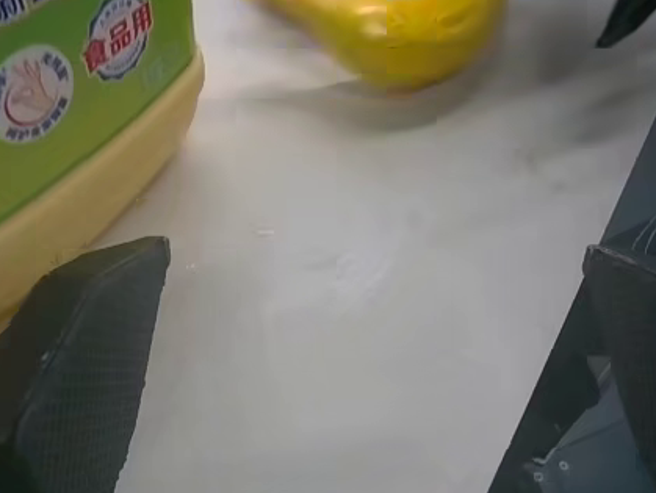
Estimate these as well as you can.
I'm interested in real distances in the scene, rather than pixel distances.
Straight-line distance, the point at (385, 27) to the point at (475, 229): 81 mm.
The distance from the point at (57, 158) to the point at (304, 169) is 103 mm.
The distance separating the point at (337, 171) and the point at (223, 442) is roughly 105 mm.
